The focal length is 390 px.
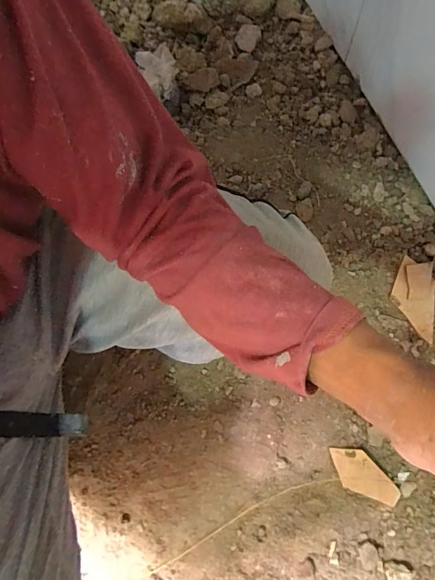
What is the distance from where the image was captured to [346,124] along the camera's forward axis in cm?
69.4

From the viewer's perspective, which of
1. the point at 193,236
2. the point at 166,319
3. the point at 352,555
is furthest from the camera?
the point at 352,555

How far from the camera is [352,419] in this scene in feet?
2.017

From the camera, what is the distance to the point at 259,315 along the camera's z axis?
25.3 cm

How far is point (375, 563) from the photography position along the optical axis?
0.573 metres

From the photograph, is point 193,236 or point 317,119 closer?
point 193,236

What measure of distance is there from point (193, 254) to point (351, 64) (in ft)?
2.123

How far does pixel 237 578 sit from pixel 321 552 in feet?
0.415

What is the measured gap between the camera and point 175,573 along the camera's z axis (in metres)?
0.608

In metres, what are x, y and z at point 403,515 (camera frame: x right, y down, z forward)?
(0.285, 0.336, 0.589)

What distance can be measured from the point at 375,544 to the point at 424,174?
591 millimetres

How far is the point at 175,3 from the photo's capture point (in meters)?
0.784

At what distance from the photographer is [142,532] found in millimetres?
620

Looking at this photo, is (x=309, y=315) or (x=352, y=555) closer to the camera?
(x=309, y=315)

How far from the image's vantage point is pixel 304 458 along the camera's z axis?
60.4 centimetres

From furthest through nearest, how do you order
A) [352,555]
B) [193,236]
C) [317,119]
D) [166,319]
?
[317,119], [352,555], [166,319], [193,236]

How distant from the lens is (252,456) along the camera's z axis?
608 mm

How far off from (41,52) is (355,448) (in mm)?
616

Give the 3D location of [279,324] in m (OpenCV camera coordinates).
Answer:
(0.041, 0.020, 0.247)

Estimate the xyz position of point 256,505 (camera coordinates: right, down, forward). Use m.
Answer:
(0.063, 0.316, 0.605)

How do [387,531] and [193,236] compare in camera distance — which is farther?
[387,531]

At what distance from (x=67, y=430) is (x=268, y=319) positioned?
11.17 inches

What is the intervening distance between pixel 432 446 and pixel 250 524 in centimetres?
49.4
